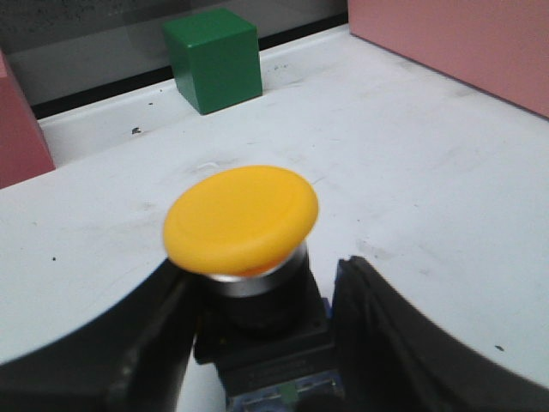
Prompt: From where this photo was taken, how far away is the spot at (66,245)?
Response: about 7.9 inches

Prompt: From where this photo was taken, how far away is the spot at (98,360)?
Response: about 2.6 inches

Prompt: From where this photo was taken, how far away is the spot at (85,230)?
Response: about 8.2 inches

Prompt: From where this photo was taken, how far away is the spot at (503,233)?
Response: about 7.5 inches

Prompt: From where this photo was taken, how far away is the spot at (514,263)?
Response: about 7.0 inches

